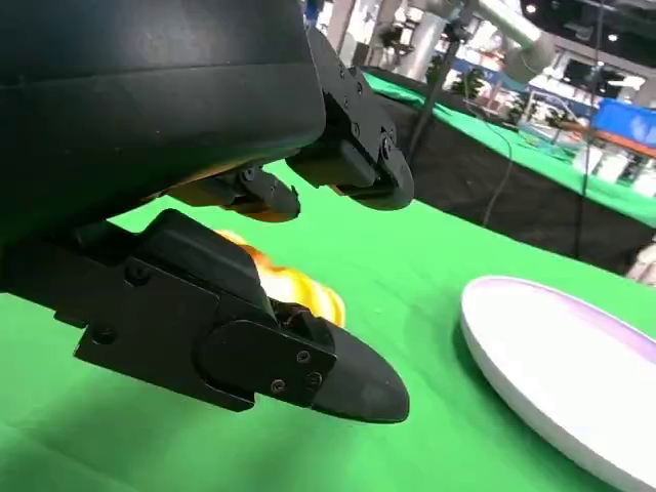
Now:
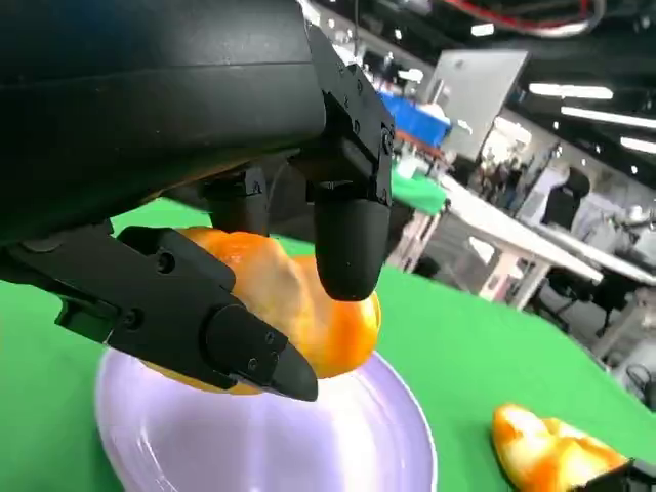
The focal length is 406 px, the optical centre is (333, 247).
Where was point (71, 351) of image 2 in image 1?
[419, 307]
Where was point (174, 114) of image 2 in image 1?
on the gripper
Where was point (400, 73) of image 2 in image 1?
[611, 81]
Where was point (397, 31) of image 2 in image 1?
[612, 36]
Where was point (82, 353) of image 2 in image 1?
[426, 310]
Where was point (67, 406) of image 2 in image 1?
[434, 342]
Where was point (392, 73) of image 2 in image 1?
[598, 82]
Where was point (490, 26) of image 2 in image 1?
out of view
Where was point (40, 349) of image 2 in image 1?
[400, 302]
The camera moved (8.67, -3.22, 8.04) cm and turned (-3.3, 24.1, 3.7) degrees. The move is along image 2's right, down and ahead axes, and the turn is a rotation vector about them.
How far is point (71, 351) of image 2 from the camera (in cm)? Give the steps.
In image 1: (419, 307)
Lens distortion: small
Corrected for the turn = (419, 307) rotated by (3.3, -24.1, -3.7) degrees = (249, 283)
Disparity in x = 249 - 71 = 178 px
Pixels from centre = 249 - 333 = -84 px
Depth = (focal length * move right - pixels from centre * move ahead) / disparity = (406 * 8.67 - (-84) * 8.04) / 178 = (3520.02 - (-675.36)) / 178 = 4195.38 / 178 = 23.6 cm
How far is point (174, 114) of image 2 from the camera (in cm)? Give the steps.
In image 1: it moves with the camera, so can't triangulate
Estimated depth ~ 6.1 cm
